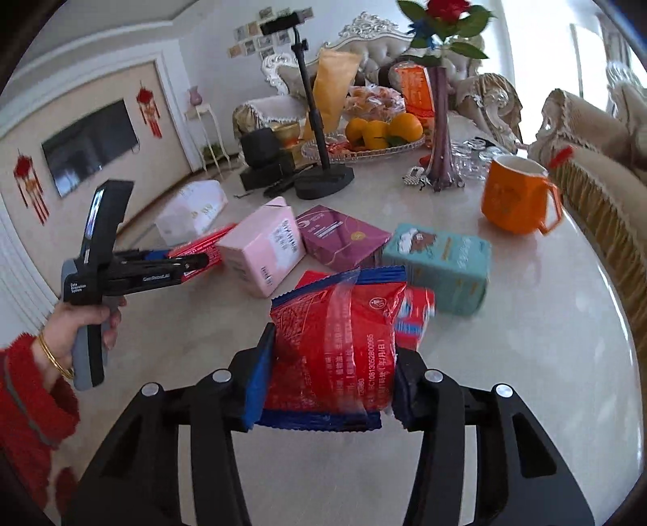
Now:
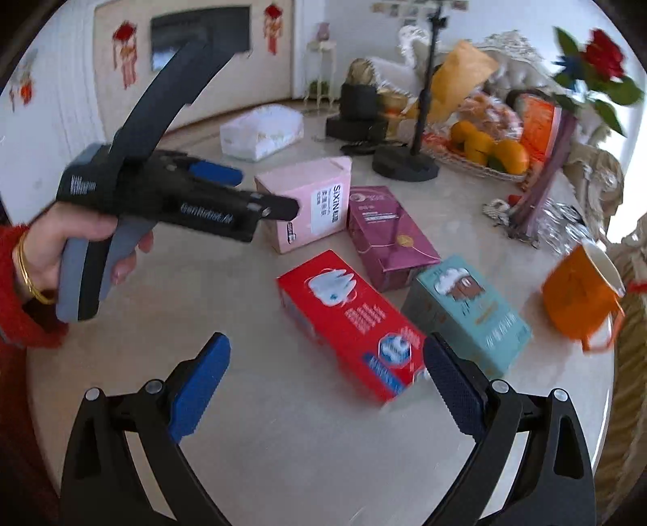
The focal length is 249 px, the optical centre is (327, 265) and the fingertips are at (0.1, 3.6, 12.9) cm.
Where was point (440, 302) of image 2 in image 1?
[409, 258]
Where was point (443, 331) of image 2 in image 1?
[422, 279]
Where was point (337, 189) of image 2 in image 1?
[286, 224]
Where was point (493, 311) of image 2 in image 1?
[451, 244]
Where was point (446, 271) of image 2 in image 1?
[401, 237]
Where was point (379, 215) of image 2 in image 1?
[327, 228]
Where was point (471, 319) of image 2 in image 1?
[438, 257]
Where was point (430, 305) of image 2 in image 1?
[403, 266]
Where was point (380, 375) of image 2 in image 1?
[399, 329]
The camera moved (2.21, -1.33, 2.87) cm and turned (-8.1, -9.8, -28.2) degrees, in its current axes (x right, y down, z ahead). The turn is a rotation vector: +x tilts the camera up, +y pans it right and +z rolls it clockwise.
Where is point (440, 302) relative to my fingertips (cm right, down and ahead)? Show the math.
In image 1: (409, 258)
Lens distortion: small
Corrected for the turn = (409, 258) rotated by (8.1, 9.8, 28.2) degrees = (460, 276)
Shift in y = 276 - 302 = -26 px
Pixels from centre = 276 - 265 = 11 px
Depth = (focal length * move down - pixels from centre * move ahead) / shift = (249 * (-1.33) - 11 * 2.87) / (-26) = (-331.17 - 31.57) / (-26) = -362.74 / (-26) = 14.0 cm
Right of the camera: about 6.9 cm
Down from the camera: about 2.2 cm
Offset = (right, down, depth) - fingertips = (6.9, 2.2, 14.0) - (0.1, 3.6, 12.9) = (6.8, -1.4, 1.1) cm
Between the fingers? no
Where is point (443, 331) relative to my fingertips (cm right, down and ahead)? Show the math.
In image 1: (422, 279)
Lens distortion: too large to triangulate
Estimated depth: about 13.3 cm
Right of the camera: about 6.9 cm
Down from the camera: about 3.9 cm
Offset = (right, down, depth) - fingertips = (6.9, 3.9, 13.3) - (0.1, 3.6, 12.9) = (6.8, 0.3, 0.4) cm
Between the fingers? no
